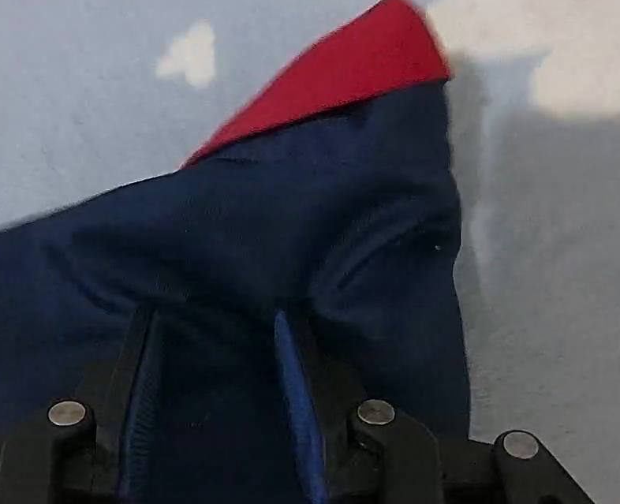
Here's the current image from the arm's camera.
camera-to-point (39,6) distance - 216 mm
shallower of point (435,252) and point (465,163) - point (435,252)
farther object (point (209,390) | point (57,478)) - point (209,390)
